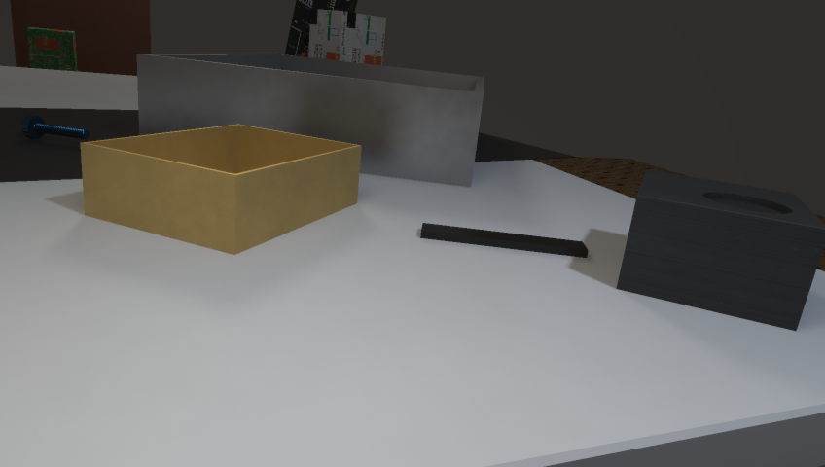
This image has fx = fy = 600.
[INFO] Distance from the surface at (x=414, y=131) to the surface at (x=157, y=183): 24 centimetres
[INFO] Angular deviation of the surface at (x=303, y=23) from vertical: 1 degree
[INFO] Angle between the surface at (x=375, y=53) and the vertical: 0 degrees
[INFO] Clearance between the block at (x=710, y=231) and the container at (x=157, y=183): 18 centimetres
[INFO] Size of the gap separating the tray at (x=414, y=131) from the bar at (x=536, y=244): 14 centimetres
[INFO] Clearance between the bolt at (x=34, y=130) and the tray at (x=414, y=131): 4 centimetres
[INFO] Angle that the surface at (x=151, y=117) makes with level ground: 90 degrees
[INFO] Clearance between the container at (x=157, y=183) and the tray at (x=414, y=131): 7 centimetres
